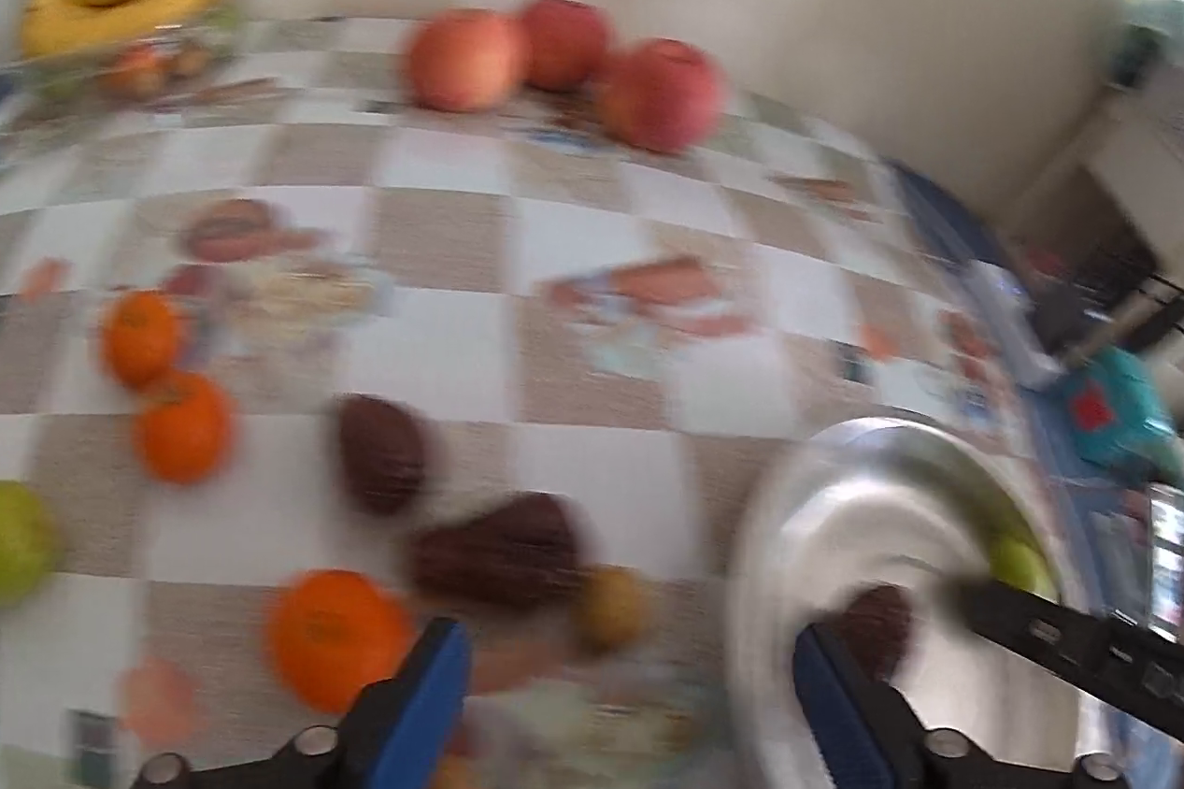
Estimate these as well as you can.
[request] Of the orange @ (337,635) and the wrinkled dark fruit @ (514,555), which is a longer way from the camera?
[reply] I think the wrinkled dark fruit.
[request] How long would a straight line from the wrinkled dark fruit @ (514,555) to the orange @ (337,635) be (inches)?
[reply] Estimated: 2.2 inches.
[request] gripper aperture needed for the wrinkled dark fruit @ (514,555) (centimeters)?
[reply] Around 2.8 centimeters across.
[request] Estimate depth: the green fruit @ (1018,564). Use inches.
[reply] About 9.3 inches from the camera.
